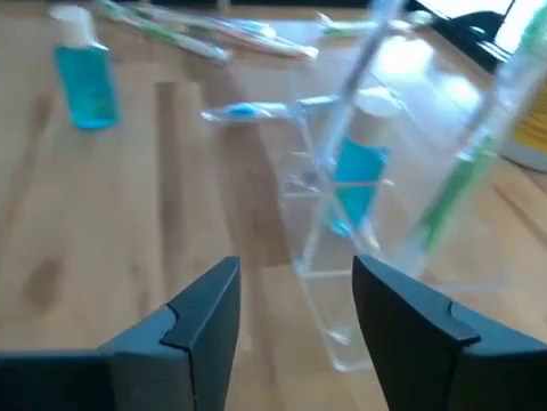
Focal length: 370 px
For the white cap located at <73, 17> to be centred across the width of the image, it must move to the right.
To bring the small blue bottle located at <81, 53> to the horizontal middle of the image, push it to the right.
